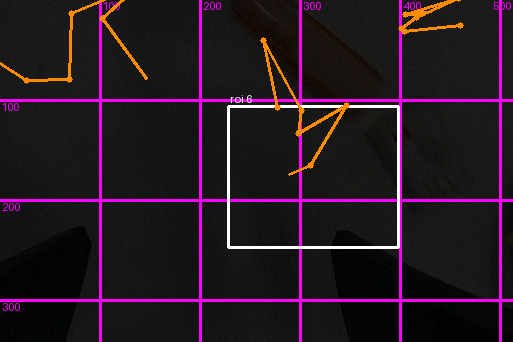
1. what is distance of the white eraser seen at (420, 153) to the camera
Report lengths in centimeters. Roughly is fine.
21 centimeters
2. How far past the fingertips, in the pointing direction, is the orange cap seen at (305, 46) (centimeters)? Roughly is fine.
10 centimeters
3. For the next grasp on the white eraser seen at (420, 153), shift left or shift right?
right
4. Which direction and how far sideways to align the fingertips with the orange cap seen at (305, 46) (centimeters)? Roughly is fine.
right by 4 centimeters
